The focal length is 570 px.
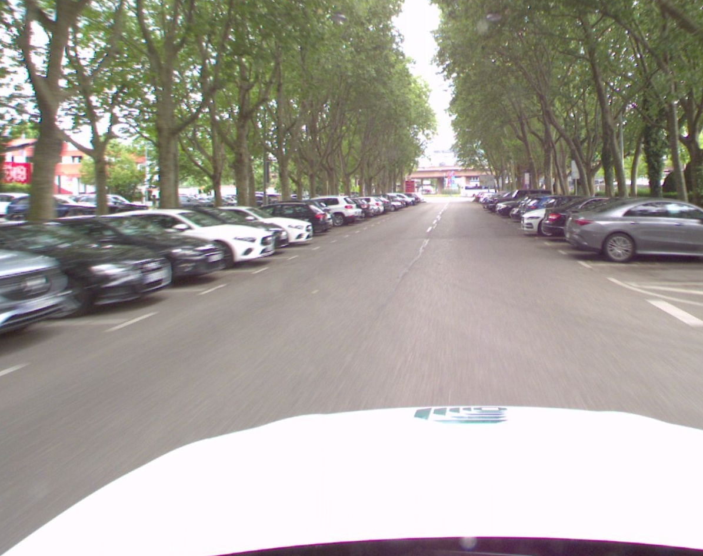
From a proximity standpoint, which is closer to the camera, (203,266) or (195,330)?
(195,330)

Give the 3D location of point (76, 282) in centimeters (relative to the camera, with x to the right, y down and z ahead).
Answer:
(-370, -2, 888)

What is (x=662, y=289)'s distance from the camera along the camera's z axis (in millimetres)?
8183

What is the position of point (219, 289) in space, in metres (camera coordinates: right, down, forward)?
(-2.20, 0.14, 10.77)

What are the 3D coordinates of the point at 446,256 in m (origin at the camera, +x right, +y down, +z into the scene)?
(2.35, -0.49, 13.50)

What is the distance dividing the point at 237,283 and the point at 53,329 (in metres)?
3.52

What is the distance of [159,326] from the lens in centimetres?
784

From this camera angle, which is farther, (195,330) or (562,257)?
(562,257)

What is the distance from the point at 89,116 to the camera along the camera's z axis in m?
29.9

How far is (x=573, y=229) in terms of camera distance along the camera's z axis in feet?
40.3

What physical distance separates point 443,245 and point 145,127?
116ft

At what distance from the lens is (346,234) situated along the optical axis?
2431 cm

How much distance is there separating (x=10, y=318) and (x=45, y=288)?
1.44 ft

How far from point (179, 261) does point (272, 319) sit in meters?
3.88

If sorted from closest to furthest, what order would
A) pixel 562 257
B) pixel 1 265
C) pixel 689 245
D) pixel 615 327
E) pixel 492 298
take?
pixel 615 327
pixel 1 265
pixel 492 298
pixel 689 245
pixel 562 257

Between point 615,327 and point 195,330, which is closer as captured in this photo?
point 615,327

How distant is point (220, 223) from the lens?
15.2 meters

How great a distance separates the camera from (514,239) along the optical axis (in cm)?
1797

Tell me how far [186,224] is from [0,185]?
1336cm

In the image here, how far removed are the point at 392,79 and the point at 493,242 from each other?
1337 inches

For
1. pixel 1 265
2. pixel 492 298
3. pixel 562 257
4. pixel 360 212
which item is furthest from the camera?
pixel 360 212

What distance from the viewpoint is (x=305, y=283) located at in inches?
418

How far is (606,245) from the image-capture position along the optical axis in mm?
11864
